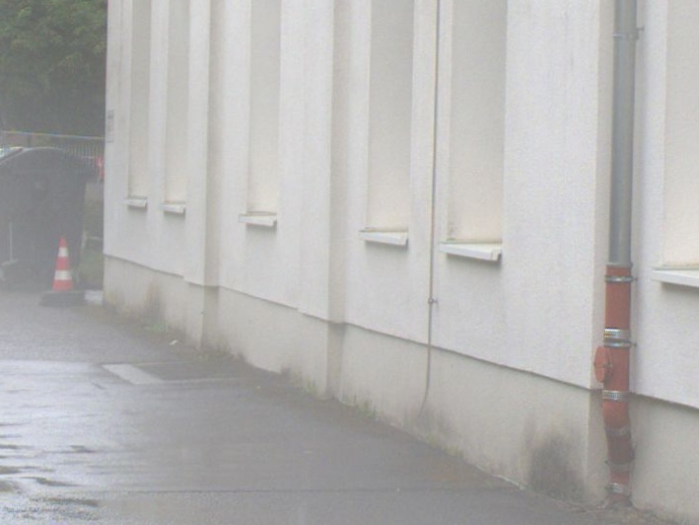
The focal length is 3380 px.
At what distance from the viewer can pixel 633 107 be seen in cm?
1496

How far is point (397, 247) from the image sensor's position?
19536 mm

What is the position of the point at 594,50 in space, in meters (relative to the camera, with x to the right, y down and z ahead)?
(1.12, -0.96, 15.41)

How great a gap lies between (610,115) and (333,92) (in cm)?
602

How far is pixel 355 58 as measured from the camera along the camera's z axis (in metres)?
20.3

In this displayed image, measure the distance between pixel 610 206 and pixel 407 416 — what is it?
419cm

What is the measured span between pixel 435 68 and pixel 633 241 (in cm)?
485

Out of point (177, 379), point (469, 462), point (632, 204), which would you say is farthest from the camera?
point (177, 379)

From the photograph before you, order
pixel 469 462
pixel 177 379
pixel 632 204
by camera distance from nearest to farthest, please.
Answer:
pixel 632 204
pixel 469 462
pixel 177 379

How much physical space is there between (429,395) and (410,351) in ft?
1.92

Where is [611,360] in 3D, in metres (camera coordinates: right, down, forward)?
(1.17, 0.43, 15.08)

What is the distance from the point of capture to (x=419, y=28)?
19.6m

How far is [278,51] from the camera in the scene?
23.5m

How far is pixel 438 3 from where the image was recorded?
19626 millimetres

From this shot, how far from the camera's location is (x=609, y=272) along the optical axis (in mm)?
15196

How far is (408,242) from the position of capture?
19055 millimetres

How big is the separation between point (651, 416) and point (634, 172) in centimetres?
108

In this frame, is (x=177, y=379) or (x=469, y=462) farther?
(x=177, y=379)

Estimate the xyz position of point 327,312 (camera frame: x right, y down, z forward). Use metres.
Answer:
(-0.14, 0.31, 21.08)

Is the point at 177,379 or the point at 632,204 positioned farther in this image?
the point at 177,379

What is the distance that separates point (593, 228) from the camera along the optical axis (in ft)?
50.8

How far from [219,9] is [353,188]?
5257 millimetres
